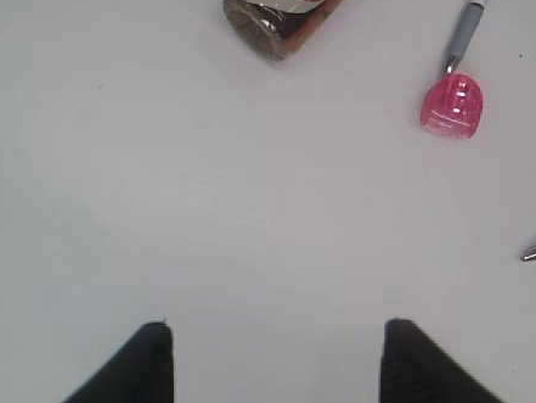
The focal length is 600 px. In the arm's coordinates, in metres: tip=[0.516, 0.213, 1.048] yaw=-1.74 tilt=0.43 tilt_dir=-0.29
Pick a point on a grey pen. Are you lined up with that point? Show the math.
Grey pen: pixel (469, 26)
Spot straight below the gripper: (246, 278)
Offset right in the image ~ 0.150 m
Offset up in the image ~ 0.174 m
Image right, in the arm's axes = (cos(yaw), sin(yaw)) = (cos(-1.74), sin(-1.74)) = (-0.168, -0.986)
Image up, in the arm's axes = (-sin(yaw), cos(yaw)) = (0.986, -0.168)
Move = offset right * image right + offset up * image up = 0.150 * (-0.168, -0.986) + 0.174 * (0.986, -0.168) = (0.146, -0.177) m
New position = tip + move = (0.516, 0.213) + (0.146, -0.177) = (0.662, 0.036) m
Length of the move = sqrt(0.146**2 + (-0.177)**2) = 0.229 m
Lined up (within 0.02 m)? 0.229 >= 0.02, so no
